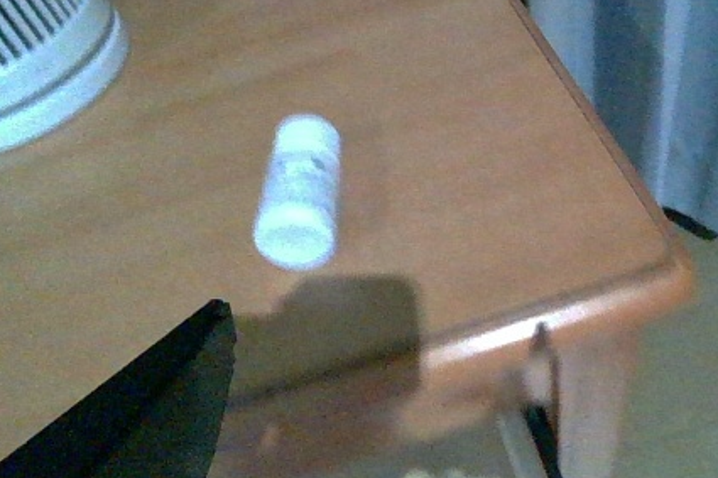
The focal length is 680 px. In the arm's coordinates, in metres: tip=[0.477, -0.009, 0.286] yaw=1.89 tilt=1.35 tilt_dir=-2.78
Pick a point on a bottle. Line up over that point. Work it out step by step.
Bottle: pixel (298, 190)
Where the gripper would land: below the image
Offset right in the image ≈ -0.081 m
Offset up in the image ≈ 0.127 m
Image right, in the arm's axes = (cos(yaw), sin(yaw)) = (cos(1.89), sin(1.89)) = (-0.314, 0.949)
Image up, in the arm's axes = (-sin(yaw), cos(yaw)) = (-0.949, -0.314)
Move = offset right × image right + offset up × image up = -0.081 × (-0.314, 0.949) + 0.127 × (-0.949, -0.314) = (-0.095, -0.117) m
Target = tip + move = (0.477, -0.009) + (-0.095, -0.117) = (0.382, -0.126) m
Distance to move = √((-0.095)² + (-0.117)²) = 0.151 m
Lined up to begin with (within 0.02 m)? 0.151 ≥ 0.02, so no
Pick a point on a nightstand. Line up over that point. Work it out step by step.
Nightstand: pixel (429, 49)
Where the gripper would land: below the image
Offset right in the image ≈ -0.038 m
Offset up in the image ≈ 0.251 m
Image right, in the arm's axes = (cos(yaw), sin(yaw)) = (cos(1.89), sin(1.89)) = (-0.314, 0.949)
Image up, in the arm's axes = (-sin(yaw), cos(yaw)) = (-0.949, -0.314)
Move = offset right × image right + offset up × image up = -0.038 × (-0.314, 0.949) + 0.251 × (-0.949, -0.314) = (-0.226, -0.115) m
Target = tip + move = (0.477, -0.009) + (-0.226, -0.115) = (0.251, -0.124) m
Distance to move = √((-0.226)² + (-0.115)²) = 0.254 m
Lined up to begin with (within 0.02 m)? 0.254 ≥ 0.02, so no
